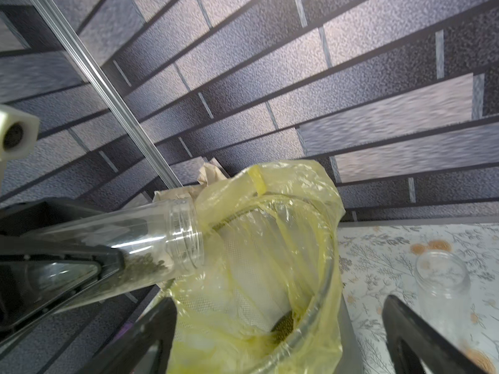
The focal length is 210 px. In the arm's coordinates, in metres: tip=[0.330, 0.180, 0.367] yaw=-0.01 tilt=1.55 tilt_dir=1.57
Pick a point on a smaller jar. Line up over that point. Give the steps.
Smaller jar: at (440, 270)
Going straight down, the gripper lands: below the image
Gap right in the image ≈ 0.140 m
Gap up in the image ≈ 0.124 m
Image right, in the arm's axes = (cos(yaw), sin(yaw)) = (cos(-0.01), sin(-0.01)) = (1.000, -0.010)
Image up, in the arm's axes = (-sin(yaw), cos(yaw)) = (0.010, 1.000)
Move = gap right * image right + gap up * image up = 0.140 * (1.000, -0.010) + 0.124 * (0.010, 1.000) = (0.141, 0.123) m
Target = tip + move = (0.330, 0.180) + (0.141, 0.123) = (0.471, 0.303) m
Distance to move = sqrt(0.141^2 + 0.123^2) = 0.187 m
Lined up before the move (within 0.02 m)? 0.187 >= 0.02, so no
